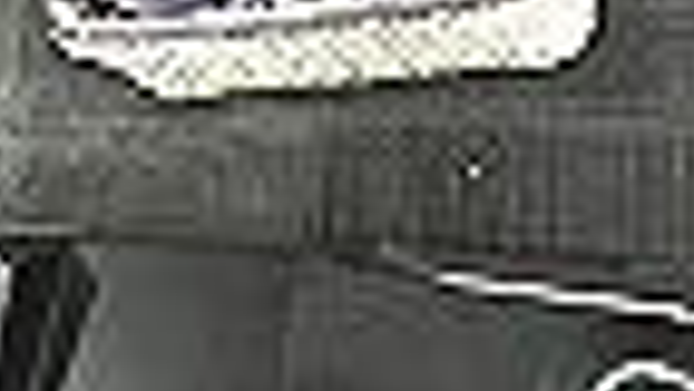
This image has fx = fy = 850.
Operator: Is it the case that the spot at pixel column 43, row 288 lies farther from the camera than the spot at pixel column 669, row 83?
Robot: Nope.
Operator: If I drew a straight line from the spot at pixel column 640, row 249 to the spot at pixel column 503, row 24, how long would it be? Reply in plain English.
Robot: Straight-line distance, the spot at pixel column 640, row 249 to the spot at pixel column 503, row 24: 20.6 centimetres.
Operator: camera to the spot at pixel column 503, row 229 distance pls
Use a full sentence.
Robot: The camera is separated from the spot at pixel column 503, row 229 by 71.3 centimetres.
Operator: Any idea how far the spot at pixel column 92, row 53 is from the spot at pixel column 669, row 83? Use a full sentence.
Robot: The Euclidean distance from the spot at pixel column 92, row 53 to the spot at pixel column 669, row 83 measures 44.9 centimetres.
